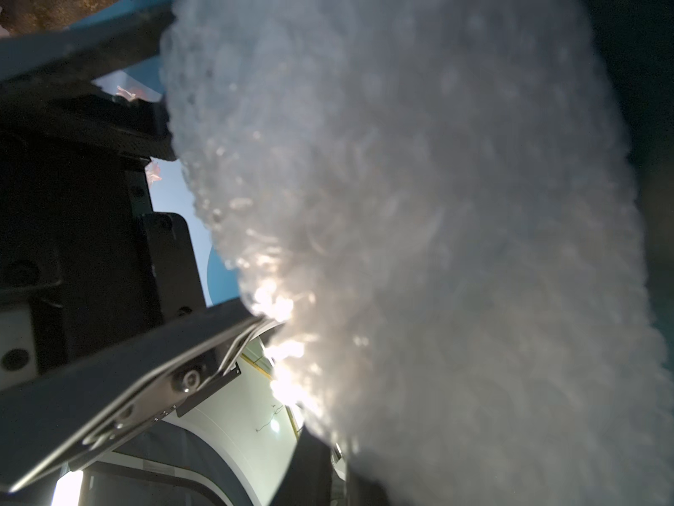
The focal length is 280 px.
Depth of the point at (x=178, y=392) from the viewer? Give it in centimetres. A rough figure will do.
The point at (x=178, y=392) sits about 11cm away.
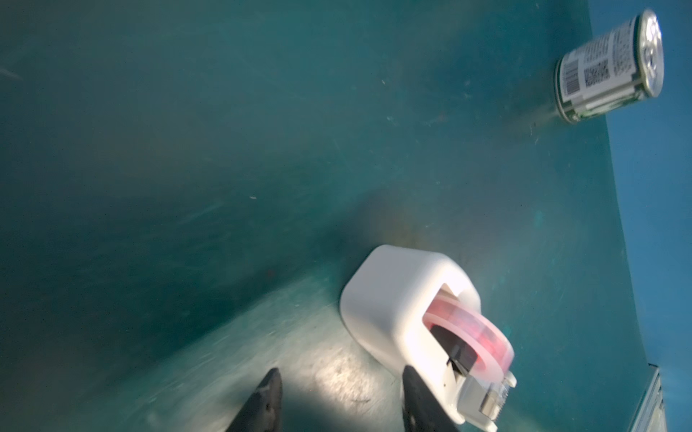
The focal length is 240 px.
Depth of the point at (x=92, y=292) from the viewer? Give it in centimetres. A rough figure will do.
The point at (x=92, y=292) sits about 9cm away.
